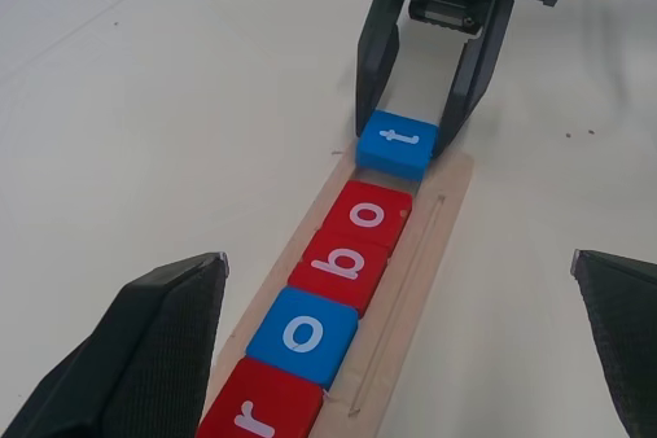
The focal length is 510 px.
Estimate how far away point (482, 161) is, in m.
0.243
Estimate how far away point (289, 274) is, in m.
0.194
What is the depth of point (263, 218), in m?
0.223
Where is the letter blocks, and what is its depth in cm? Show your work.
Location: (331, 310)
Endpoints: (266, 317), (344, 351)
Size in the image = sqrt((344 - 266)^2 + (351 - 317)^2) = 85 px
Actual size ≈ 3.0 cm
Distance = focal length * actual size / size in the image = 510 * 3.0 / 85 = 18.0 cm
